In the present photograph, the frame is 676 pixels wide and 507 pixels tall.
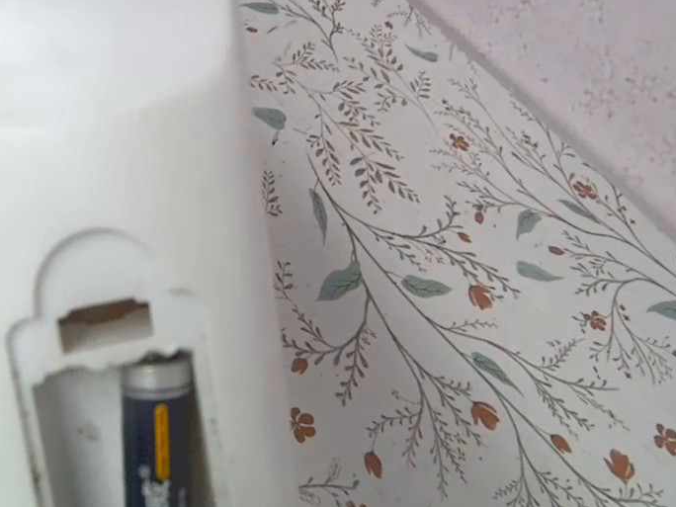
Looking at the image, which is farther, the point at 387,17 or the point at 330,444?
the point at 387,17

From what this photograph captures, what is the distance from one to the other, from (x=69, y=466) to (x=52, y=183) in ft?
0.116

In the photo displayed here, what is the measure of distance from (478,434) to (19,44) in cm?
34.3

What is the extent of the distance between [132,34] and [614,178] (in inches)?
21.17

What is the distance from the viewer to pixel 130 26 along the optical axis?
0.075 m

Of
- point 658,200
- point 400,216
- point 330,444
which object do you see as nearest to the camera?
point 330,444

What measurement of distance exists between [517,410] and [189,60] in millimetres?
350

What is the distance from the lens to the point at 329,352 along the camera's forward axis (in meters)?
0.369

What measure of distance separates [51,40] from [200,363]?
0.041 metres

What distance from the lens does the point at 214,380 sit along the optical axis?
8.2 centimetres

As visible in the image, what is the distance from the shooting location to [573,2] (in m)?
0.573

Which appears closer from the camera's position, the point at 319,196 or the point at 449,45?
the point at 319,196

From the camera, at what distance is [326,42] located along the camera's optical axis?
531mm

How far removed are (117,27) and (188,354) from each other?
1.52 inches

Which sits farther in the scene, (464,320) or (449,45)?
(449,45)

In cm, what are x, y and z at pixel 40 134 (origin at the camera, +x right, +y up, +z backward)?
(-3.4, 1.3, -7.1)

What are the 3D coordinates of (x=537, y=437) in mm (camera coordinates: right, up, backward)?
(97, -91, -392)

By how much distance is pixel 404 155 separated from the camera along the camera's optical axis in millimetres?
485

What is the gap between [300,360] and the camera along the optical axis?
0.359m

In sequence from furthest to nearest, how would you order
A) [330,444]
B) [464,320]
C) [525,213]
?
1. [525,213]
2. [464,320]
3. [330,444]

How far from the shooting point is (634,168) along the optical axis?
1.916ft

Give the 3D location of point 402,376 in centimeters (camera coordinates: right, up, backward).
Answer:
(2.9, -6.1, -38.0)

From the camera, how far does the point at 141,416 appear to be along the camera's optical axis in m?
0.079
